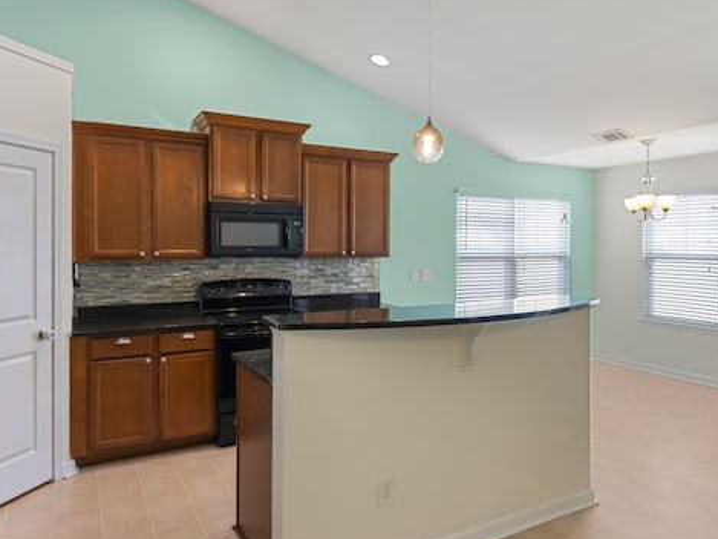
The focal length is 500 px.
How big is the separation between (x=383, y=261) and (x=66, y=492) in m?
3.16

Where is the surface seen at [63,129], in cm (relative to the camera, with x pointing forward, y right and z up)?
(337, -194, 93)

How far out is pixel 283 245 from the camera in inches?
167

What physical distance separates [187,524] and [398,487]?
1.27m

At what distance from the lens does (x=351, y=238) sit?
464 centimetres

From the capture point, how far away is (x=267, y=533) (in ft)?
7.34

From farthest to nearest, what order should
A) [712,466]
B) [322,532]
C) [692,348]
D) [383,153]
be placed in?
[692,348] > [383,153] > [712,466] > [322,532]

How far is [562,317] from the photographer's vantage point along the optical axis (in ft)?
9.26

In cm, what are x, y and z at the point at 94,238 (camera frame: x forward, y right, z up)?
(370, -189, 23)

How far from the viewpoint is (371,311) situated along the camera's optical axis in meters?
2.37

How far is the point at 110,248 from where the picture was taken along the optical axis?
3.75 m

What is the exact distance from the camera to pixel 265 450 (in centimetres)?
223

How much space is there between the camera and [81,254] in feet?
12.0

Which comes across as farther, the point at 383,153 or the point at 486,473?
the point at 383,153

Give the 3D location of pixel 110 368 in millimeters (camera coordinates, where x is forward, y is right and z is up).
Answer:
(3527, -1672, -663)

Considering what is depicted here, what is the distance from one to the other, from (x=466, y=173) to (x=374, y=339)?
3.84 metres

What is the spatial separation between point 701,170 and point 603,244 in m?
1.49

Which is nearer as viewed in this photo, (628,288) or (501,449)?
(501,449)

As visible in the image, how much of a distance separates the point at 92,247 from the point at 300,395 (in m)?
2.42

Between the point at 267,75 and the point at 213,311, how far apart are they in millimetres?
2179

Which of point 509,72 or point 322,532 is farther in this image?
point 509,72

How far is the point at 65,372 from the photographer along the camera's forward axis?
342 centimetres

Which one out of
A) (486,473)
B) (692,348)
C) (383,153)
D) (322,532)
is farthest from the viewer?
(692,348)
